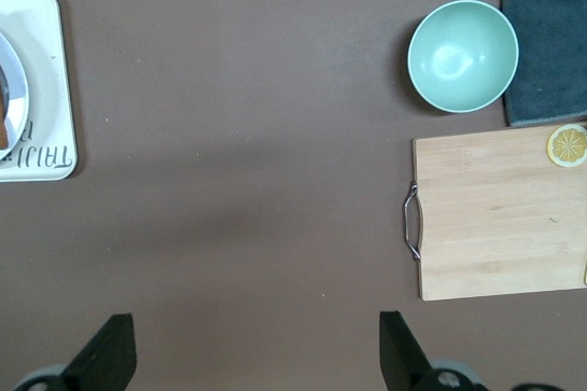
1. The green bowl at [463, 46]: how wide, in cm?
13.1 cm or so.
